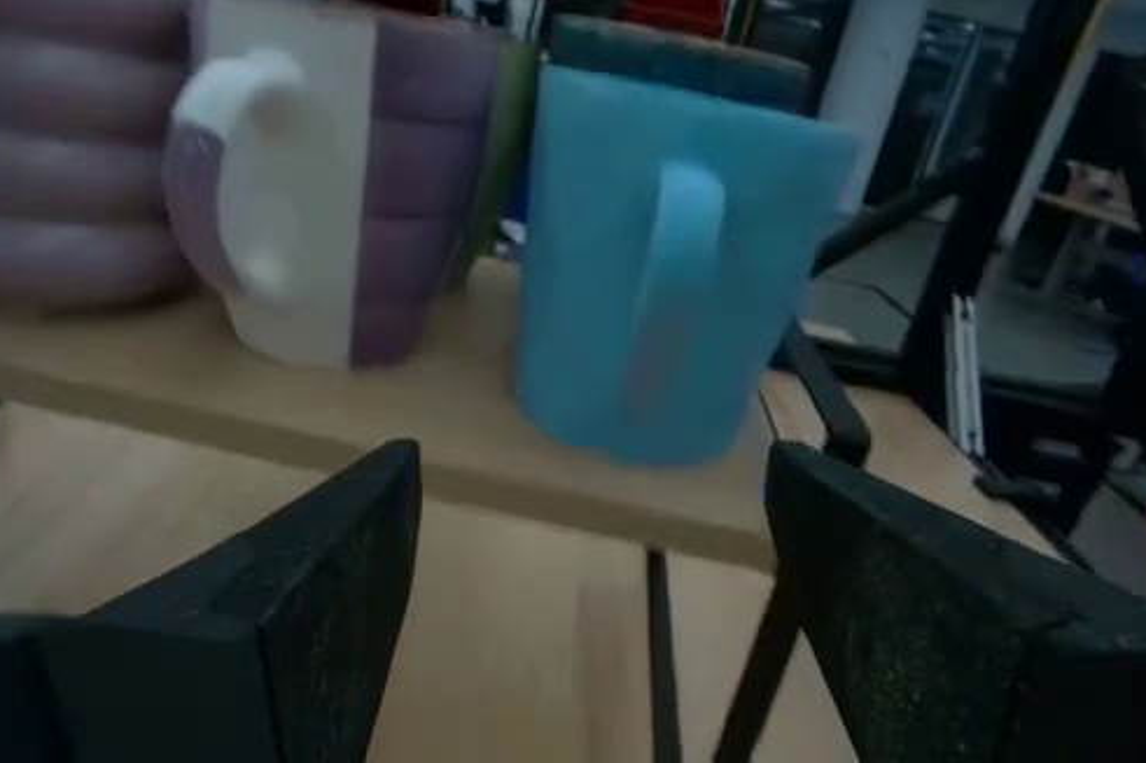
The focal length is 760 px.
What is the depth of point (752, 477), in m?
0.220
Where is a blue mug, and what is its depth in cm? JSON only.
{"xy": [664, 274], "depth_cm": 16.2}
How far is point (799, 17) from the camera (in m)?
4.244
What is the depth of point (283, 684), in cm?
6.1
